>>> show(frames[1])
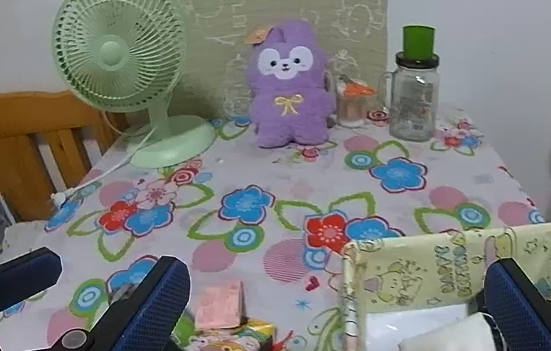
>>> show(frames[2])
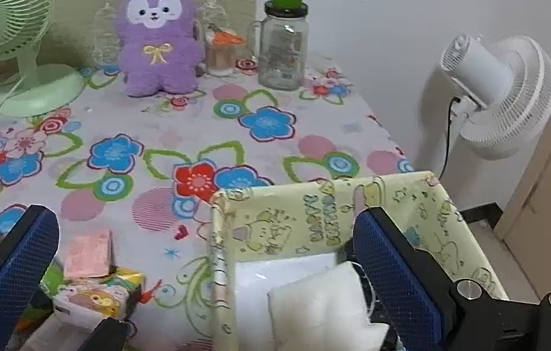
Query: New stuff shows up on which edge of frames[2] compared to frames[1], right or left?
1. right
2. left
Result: 1. right
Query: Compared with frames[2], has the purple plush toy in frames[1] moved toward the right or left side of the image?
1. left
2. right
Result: 2. right
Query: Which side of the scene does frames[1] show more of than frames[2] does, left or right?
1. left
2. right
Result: 1. left
